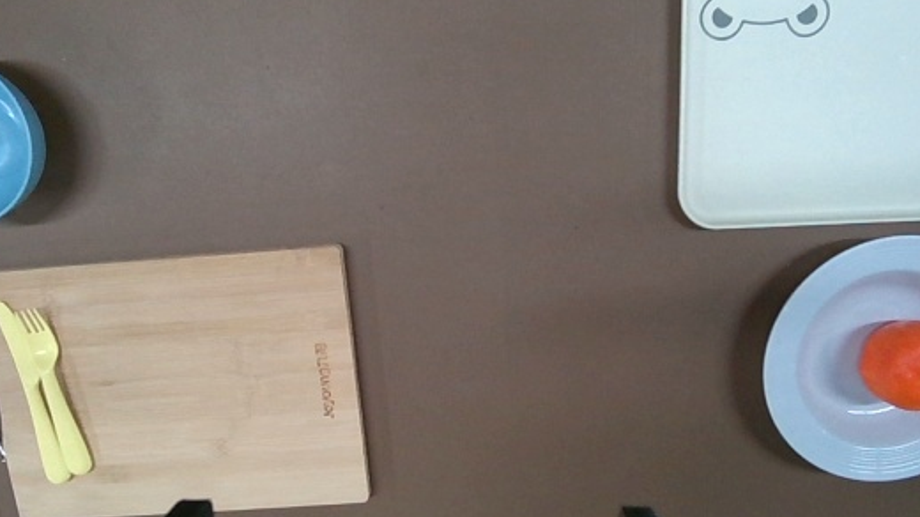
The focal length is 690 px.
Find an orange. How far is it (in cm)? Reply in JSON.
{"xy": [912, 367], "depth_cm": 55.2}
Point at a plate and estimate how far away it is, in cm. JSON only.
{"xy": [889, 278], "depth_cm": 58.4}
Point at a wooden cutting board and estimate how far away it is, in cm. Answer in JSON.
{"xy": [209, 367], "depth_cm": 60.5}
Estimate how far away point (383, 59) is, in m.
0.563
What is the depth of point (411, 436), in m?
0.632
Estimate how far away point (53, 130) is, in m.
0.576
